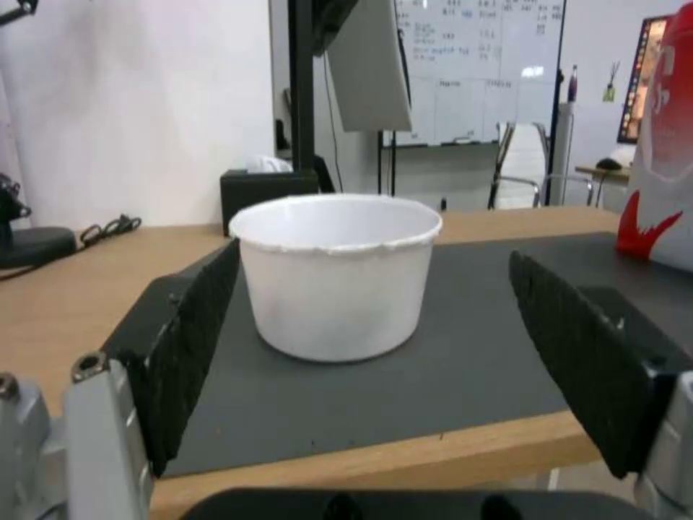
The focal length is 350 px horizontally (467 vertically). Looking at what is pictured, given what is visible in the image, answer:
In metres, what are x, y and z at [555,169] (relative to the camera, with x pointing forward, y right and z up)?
(3.249, 1.961, 0.647)

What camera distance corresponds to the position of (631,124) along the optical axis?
140.9cm

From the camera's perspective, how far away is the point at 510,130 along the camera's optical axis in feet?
8.241

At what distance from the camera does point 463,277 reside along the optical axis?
0.520 m

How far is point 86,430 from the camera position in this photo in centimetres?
6.0

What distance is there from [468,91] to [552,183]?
1101mm

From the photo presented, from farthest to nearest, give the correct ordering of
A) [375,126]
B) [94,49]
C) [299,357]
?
[375,126] > [94,49] > [299,357]

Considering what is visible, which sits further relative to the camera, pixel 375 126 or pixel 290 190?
pixel 375 126

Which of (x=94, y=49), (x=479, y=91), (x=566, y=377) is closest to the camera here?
(x=566, y=377)

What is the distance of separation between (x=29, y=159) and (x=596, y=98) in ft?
13.051

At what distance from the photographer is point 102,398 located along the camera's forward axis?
6.5 centimetres

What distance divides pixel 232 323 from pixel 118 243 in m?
0.441

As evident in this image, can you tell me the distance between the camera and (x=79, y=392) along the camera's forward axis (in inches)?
2.59

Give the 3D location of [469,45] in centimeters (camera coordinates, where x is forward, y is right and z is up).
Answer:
(283.8, 100.9, 132.5)

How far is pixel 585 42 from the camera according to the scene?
3.067 m

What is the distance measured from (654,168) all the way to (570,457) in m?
0.443

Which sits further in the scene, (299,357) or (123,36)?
(123,36)

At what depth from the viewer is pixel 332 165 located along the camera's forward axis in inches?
118.15

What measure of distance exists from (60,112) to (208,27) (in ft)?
1.120

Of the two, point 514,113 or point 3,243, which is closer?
point 3,243

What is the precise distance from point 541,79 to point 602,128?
0.688 m

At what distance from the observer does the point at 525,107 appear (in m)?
3.057

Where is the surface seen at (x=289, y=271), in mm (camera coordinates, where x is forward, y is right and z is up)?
(300, -48, -7)
